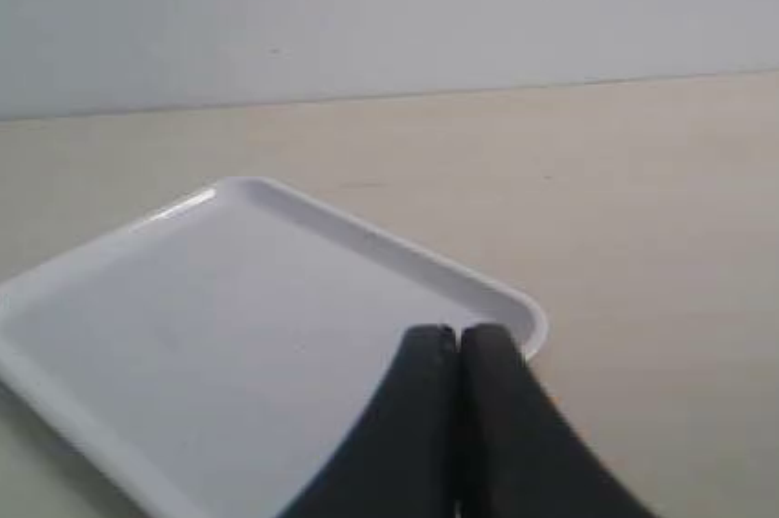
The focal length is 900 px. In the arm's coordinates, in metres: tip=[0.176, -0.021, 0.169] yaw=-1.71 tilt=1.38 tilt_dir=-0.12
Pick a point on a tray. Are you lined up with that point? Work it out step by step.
Tray: at (197, 324)
Spot straight below the gripper: below the image
Gap right in the image ≈ -0.142 m
Gap up in the image ≈ 0.266 m
Image right, in the arm's axes = (cos(yaw), sin(yaw)) = (cos(-1.71), sin(-1.71)) = (-0.139, -0.990)
Image up, in the arm's axes = (-sin(yaw), cos(yaw)) = (0.990, -0.139)
Move = gap right × image right + gap up × image up = -0.142 × (-0.139, -0.990) + 0.266 × (0.990, -0.139) = (0.283, 0.104) m
New position = tip + move = (0.176, -0.021) + (0.283, 0.104) = (0.459, 0.083) m
Length of the move = √(0.283² + 0.104²) = 0.302 m
Lined up (within 0.02 m)? 0.302 ≥ 0.02, so no
